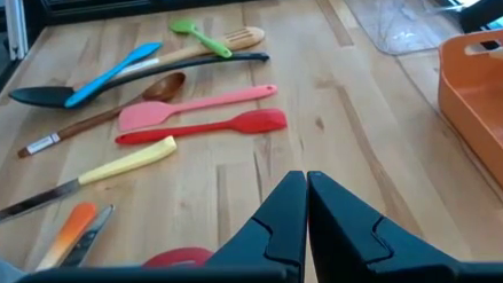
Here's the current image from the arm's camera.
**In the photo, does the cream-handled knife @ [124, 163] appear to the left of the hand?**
yes

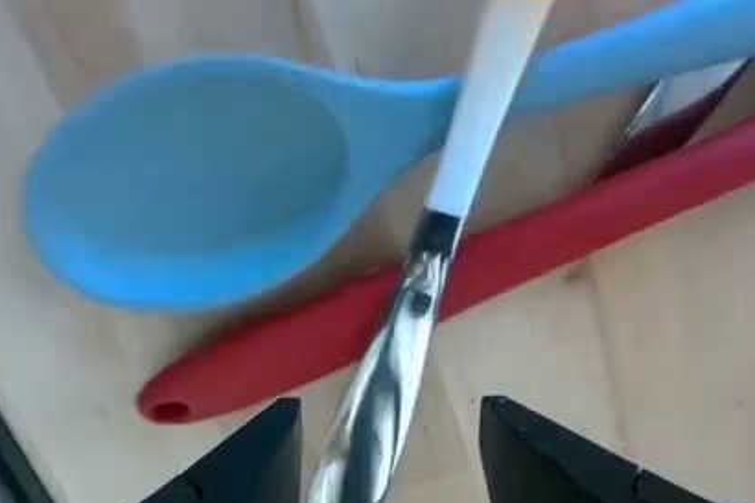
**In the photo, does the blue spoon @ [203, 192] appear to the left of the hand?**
yes

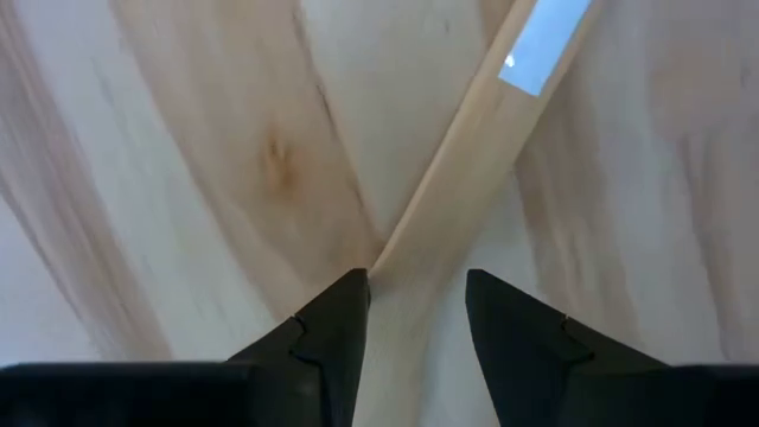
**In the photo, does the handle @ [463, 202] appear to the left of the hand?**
no

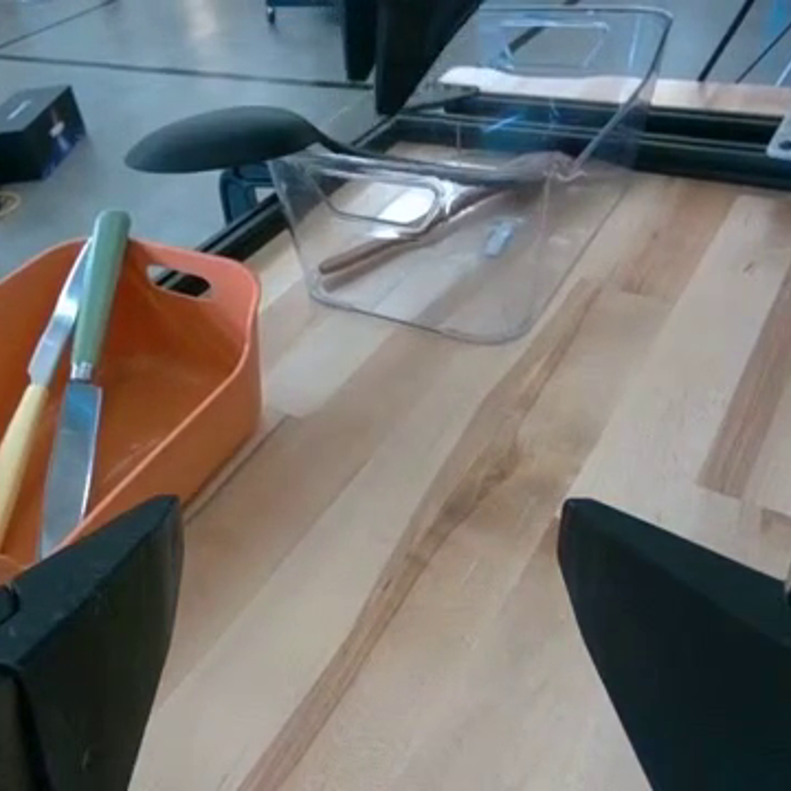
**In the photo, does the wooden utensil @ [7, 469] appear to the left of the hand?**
yes

